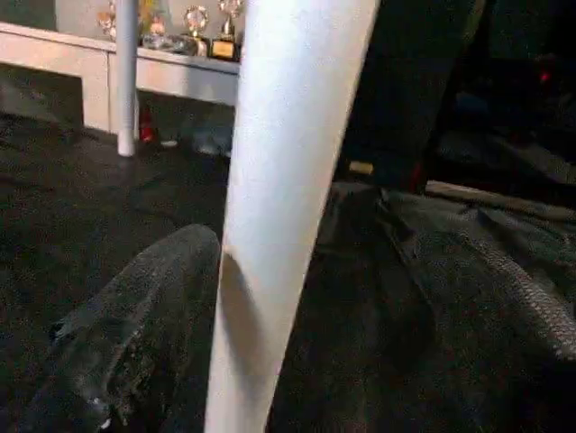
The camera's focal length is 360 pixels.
The spot at (242, 317) — depth in centimetres? Reply in plain English.
=> 11.2 cm.
the depth at the spot at (433, 390) in centimetres? Reply in plain English.
=> 22.8 cm, roughly.
How far back from the lens is the spot at (348, 142) in centimetres? Reply in plain English.
=> Maybe 75.9 cm.
Which lies at a shorter distance from the camera: the spot at (73, 420) or the spot at (446, 222)? Reply in plain English.
=> The spot at (73, 420), I think.
